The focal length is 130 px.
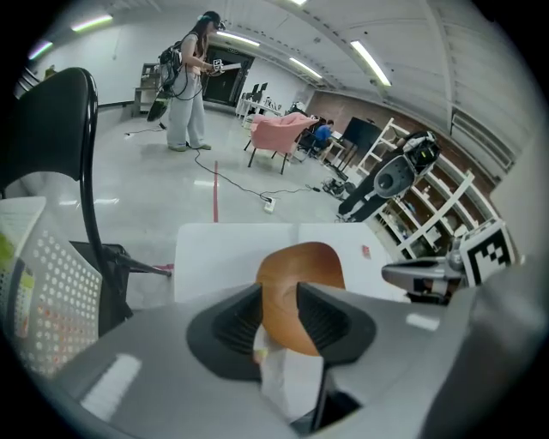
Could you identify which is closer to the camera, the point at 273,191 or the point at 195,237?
the point at 195,237

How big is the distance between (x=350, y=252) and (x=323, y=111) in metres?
5.966

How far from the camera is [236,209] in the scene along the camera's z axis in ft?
3.268

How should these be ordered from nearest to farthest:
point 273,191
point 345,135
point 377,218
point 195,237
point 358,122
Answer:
point 195,237 < point 273,191 < point 377,218 < point 358,122 < point 345,135

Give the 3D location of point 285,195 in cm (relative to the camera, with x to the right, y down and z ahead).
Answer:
(7.4, -26.7, 143.7)

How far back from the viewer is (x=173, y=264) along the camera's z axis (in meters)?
0.550

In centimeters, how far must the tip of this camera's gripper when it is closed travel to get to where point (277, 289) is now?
16.9

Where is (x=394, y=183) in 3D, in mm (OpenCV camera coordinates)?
(1212, -366, 1066)

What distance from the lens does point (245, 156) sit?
68.83 inches

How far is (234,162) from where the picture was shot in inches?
59.05

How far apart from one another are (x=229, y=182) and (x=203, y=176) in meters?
0.257

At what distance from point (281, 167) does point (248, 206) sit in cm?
117.1

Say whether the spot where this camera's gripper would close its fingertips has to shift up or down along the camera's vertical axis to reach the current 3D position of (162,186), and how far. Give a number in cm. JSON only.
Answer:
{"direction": "up", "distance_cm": 31.6}

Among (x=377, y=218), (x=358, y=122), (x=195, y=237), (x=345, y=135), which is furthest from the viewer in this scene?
(x=345, y=135)

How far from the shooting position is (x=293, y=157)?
270.1cm

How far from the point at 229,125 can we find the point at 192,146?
6.516 feet

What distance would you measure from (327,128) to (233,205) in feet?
11.927

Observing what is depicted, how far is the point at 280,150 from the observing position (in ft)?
5.166

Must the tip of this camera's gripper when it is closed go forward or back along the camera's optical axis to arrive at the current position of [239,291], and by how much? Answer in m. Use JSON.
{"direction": "back", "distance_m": 0.028}

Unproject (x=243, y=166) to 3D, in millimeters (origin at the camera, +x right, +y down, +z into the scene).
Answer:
(-439, -645, 1506)

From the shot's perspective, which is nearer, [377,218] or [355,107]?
[377,218]

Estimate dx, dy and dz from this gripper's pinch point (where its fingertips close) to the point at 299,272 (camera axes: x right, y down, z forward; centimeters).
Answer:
(4.3, 7.7, 18.7)

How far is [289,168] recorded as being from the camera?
2.088 m

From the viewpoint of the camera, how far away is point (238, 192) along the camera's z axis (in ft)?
3.747

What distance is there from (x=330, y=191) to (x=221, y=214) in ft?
5.835

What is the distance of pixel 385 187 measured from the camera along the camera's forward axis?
3.769 feet

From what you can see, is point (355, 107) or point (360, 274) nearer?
point (360, 274)
